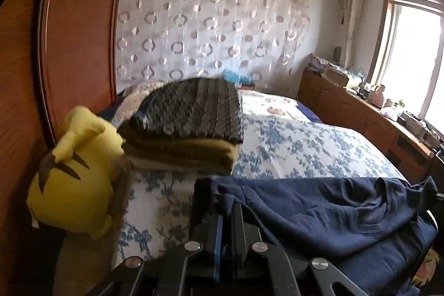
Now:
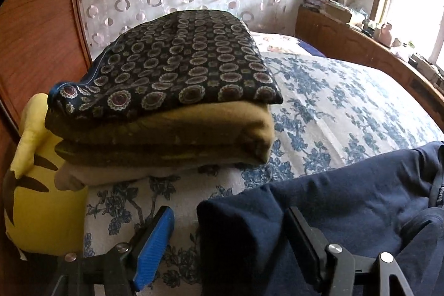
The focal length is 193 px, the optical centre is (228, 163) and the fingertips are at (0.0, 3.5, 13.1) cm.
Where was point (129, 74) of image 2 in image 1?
[169, 118]
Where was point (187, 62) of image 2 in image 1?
[200, 117]
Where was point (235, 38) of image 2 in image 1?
[229, 106]
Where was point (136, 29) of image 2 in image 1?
[169, 86]
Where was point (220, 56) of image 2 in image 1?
[218, 117]
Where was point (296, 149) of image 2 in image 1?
[253, 171]
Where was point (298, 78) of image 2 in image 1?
[269, 134]
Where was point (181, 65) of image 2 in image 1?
[197, 118]
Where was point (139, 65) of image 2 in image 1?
[174, 113]
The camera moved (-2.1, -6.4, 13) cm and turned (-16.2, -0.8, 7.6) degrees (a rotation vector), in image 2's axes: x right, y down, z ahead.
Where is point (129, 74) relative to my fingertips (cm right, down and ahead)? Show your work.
Match in image 1: (169, 118)
Lens distortion: too large to triangulate
Estimated depth ≈ 13.8 cm
Right of the camera ≈ -8.5 cm
Down from the camera ≈ -7.6 cm
Offset = (right, down, depth) − fingertips = (-8.5, -7.6, 13.8) − (0.0, 3.5, 13.1) = (-8.5, -11.1, 0.7) cm
Would closing now pinch that exact spot? no
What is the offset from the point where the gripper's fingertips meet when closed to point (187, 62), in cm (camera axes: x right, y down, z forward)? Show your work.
Match in image 1: (200, 117)
Lens distortion: too large to triangulate
Estimated depth ≈ 13.8 cm
Right of the camera ≈ -3.3 cm
Down from the camera ≈ -8.1 cm
Offset = (right, down, depth) − fingertips = (-3.3, -8.1, 13.8) − (0.0, 3.5, 13.1) = (-3.3, -11.6, 0.7) cm
Would closing now pinch that exact spot? no
